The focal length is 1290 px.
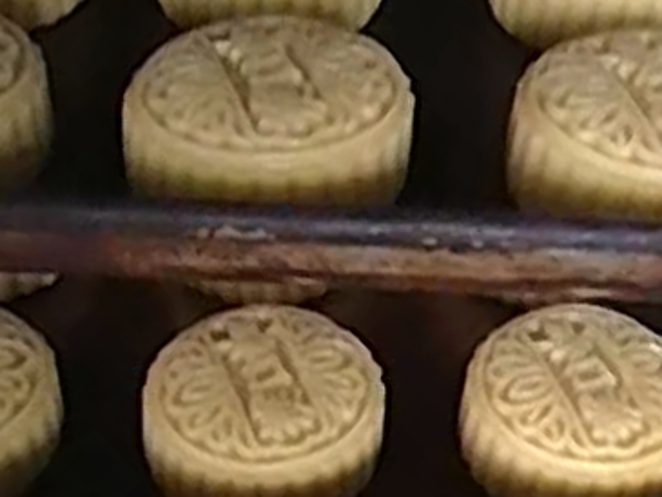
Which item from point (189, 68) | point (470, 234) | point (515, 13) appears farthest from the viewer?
point (515, 13)

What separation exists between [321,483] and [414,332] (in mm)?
109

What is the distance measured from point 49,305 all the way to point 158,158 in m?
0.160

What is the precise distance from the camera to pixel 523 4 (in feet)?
1.199

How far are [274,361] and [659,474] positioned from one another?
4.32 inches

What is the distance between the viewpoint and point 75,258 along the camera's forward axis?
0.902 ft

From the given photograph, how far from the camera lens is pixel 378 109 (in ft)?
0.948

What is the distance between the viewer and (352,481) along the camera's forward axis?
353 millimetres

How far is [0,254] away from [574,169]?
127 mm

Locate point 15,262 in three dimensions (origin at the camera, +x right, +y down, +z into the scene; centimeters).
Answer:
(-6.7, 0.3, 27.6)

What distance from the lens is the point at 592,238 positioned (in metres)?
0.258

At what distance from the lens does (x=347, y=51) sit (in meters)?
0.305

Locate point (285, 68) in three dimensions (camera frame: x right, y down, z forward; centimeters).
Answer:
(-1.0, -4.2, 29.9)

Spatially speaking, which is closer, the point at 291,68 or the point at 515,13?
the point at 291,68

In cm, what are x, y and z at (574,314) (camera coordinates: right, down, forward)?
(7.2, 2.0, 38.2)

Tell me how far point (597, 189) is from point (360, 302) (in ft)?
0.546

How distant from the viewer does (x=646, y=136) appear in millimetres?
285

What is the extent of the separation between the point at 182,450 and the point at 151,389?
2.2 cm

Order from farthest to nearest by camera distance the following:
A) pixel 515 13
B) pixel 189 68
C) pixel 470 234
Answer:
pixel 515 13, pixel 189 68, pixel 470 234

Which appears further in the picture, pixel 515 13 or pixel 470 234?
pixel 515 13

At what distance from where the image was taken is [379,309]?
1.448 feet

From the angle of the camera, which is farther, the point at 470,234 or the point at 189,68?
the point at 189,68

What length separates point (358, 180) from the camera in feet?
0.932
